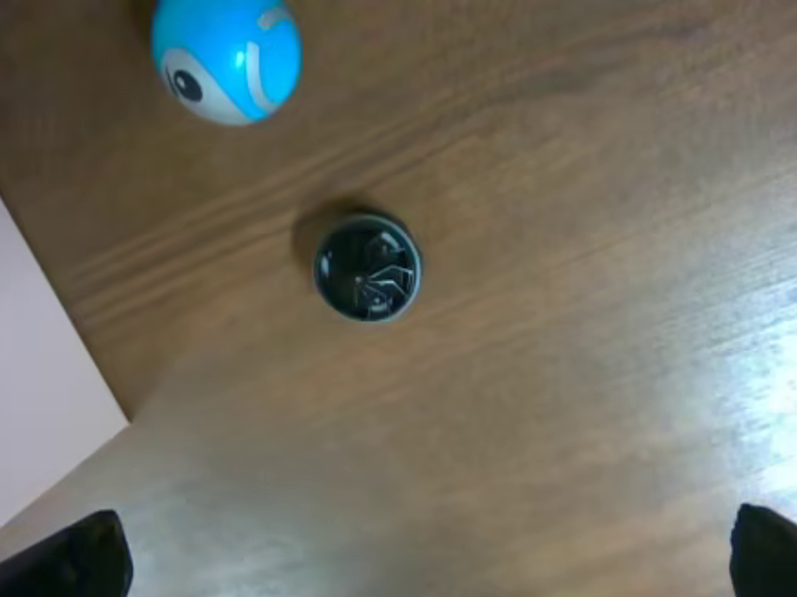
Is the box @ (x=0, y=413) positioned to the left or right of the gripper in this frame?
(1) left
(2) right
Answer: 1
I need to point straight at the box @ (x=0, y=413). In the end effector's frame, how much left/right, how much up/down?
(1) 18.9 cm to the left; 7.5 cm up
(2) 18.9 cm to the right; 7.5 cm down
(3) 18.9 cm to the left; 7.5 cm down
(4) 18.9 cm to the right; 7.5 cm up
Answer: 3
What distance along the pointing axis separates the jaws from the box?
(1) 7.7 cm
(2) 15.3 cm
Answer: 2
